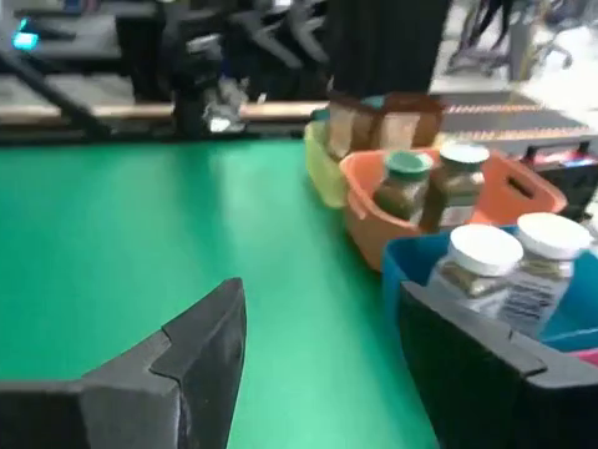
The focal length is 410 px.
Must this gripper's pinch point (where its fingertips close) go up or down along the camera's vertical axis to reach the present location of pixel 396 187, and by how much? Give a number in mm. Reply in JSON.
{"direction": "up", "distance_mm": 55}

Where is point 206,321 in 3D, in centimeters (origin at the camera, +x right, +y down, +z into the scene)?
(-1.8, 1.9, 7.7)

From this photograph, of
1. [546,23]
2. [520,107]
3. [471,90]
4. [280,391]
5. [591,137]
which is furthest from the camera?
[546,23]

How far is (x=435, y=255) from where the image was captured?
14.90 inches

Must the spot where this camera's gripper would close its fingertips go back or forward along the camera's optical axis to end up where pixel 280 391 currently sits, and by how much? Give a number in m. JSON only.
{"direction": "forward", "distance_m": 0.193}

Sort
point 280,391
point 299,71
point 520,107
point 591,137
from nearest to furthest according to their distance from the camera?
point 280,391 < point 299,71 < point 591,137 < point 520,107

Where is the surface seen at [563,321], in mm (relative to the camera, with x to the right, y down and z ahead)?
(245, 90, 378)

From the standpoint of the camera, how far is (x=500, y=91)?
4117 millimetres

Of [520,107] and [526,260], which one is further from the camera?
[520,107]

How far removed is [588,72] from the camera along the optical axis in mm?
5014

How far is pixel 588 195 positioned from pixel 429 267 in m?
1.988

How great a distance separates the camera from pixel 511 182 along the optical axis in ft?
1.615

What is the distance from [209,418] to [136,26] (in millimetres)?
965

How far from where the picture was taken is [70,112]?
0.588m

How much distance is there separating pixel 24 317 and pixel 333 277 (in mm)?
284

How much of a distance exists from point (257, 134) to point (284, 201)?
0.659 feet

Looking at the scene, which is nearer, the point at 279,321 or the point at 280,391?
the point at 280,391

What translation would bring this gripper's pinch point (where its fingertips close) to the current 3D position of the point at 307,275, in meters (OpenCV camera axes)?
(0.001, 0.032, 0.303)

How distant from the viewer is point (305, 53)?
400 millimetres

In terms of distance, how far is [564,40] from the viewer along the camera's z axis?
542.2cm

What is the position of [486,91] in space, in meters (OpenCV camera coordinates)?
(1.878, -1.332, 4.093)

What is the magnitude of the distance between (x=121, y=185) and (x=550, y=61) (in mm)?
6166

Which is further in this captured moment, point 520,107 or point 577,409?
point 520,107

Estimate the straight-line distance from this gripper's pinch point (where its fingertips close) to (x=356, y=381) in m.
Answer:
0.233

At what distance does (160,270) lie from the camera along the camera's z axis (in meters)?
0.400

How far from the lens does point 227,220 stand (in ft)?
1.580

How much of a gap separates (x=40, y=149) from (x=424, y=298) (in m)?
0.678
